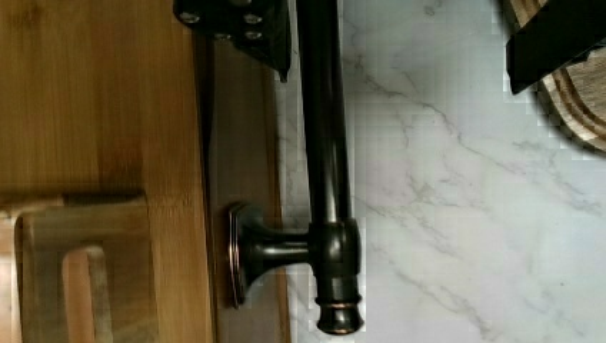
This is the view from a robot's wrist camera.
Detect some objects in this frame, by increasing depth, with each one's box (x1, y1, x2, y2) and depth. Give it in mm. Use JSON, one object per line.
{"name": "wooden board", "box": [0, 0, 214, 343], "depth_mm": 200}
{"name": "dark bronze bar handle", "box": [174, 0, 363, 334], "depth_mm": 222}
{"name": "small wooden tray", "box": [506, 0, 606, 151], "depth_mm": 261}

